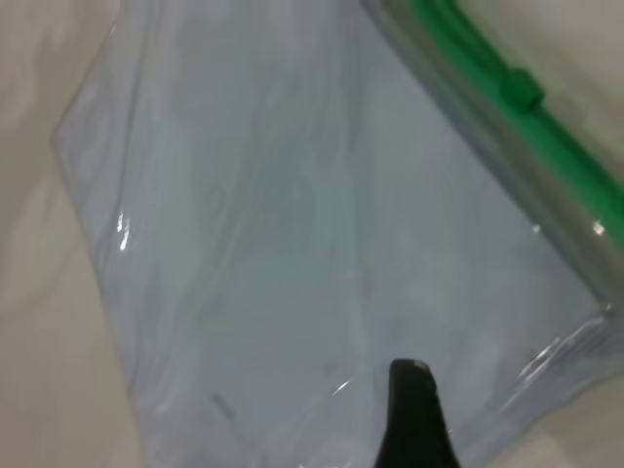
Figure out whether the zipper at pixel (469, 48) or the bag at pixel (274, 224) is nearer the camera.
The zipper.
Is distance camera to pixel (567, 422) smaller than 40 cm?
Yes.
Could you estimate how far pixel (529, 59) is from the camera?
18.1 cm.
Give an estimate of the distance between the bag at pixel (274, 224) and pixel (529, 59).
11.7 cm.
Checking: how far is pixel (333, 50) from my camera right now?
23.7 cm.
If you stretched a string from the zipper at pixel (469, 48) straight to pixel (453, 357), how long would it be?
9.9 cm.
